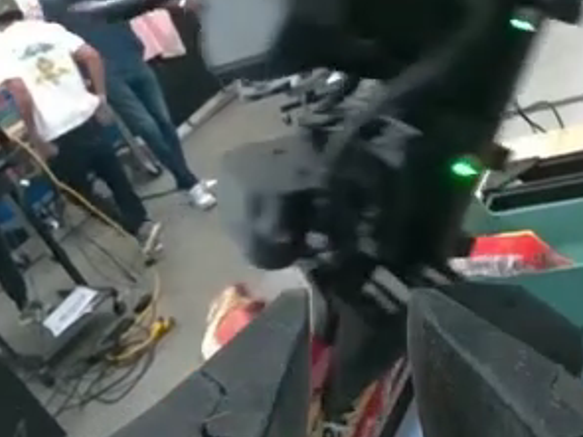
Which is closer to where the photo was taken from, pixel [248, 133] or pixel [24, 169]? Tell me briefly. Pixel [24, 169] sits closer.
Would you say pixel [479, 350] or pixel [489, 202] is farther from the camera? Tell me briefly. I think pixel [489, 202].
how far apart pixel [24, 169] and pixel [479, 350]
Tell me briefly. Looks like 3.31 meters.
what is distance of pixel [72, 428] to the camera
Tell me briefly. Pixel [72, 428] sits about 2.61 meters away.
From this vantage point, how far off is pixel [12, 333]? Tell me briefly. 3.44 meters, roughly.
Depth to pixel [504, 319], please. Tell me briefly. Looks like 0.22 meters.
